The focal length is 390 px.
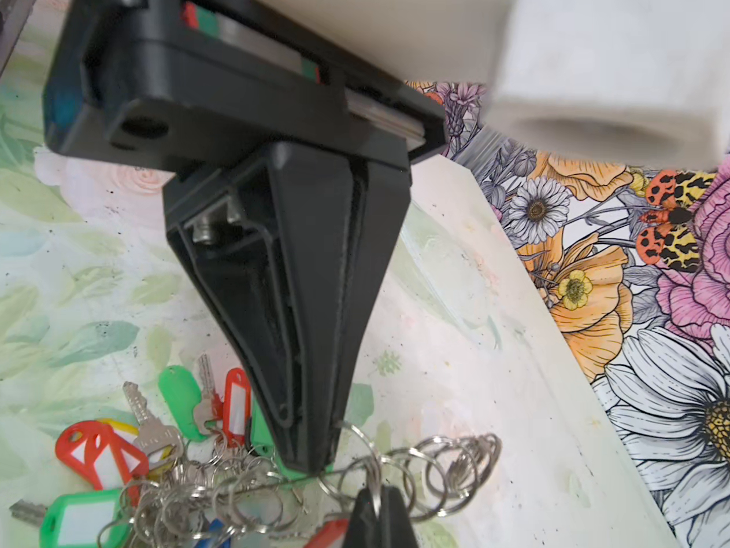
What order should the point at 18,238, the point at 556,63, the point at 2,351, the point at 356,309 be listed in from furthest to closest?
1. the point at 18,238
2. the point at 2,351
3. the point at 356,309
4. the point at 556,63

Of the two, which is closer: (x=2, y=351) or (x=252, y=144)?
(x=252, y=144)

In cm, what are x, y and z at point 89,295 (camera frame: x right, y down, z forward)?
(-17.5, 1.3, 25.3)

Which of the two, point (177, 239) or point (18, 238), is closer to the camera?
point (177, 239)

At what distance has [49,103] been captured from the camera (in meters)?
0.095

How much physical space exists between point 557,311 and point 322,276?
0.689 m

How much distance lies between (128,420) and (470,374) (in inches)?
12.76

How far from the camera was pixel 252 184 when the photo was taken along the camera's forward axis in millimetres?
92

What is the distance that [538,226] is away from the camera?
2.434ft

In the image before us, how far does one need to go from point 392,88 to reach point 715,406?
62.5 cm

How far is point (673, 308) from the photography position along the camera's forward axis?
544 mm

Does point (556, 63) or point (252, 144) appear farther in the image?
point (252, 144)

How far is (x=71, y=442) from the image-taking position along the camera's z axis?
20.1cm

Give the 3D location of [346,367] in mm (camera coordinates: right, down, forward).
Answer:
(-5, 24, 106)

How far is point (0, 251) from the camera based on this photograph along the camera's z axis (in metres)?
0.241

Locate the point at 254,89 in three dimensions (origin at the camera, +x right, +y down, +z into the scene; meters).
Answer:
(-0.022, -0.034, 0.078)

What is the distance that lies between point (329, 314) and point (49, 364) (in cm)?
20.8

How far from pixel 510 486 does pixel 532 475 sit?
0.141 feet

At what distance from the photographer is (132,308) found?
0.865ft

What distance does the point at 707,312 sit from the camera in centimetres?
51.2

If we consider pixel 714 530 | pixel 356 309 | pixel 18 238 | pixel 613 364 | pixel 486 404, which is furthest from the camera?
pixel 613 364

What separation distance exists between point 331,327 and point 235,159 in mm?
43

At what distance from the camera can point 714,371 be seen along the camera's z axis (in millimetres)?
495
